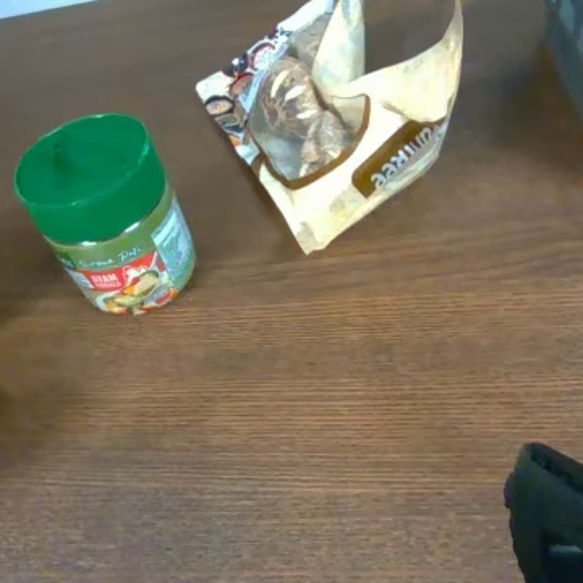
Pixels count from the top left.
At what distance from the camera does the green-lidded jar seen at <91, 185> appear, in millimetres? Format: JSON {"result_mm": 228}
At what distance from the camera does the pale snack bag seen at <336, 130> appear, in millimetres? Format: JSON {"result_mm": 295}
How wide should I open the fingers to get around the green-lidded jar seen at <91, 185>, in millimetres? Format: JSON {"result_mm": 60}
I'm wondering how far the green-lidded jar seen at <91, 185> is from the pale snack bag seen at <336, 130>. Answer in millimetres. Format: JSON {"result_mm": 142}
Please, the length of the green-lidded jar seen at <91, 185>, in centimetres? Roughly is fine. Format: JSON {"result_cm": 10}
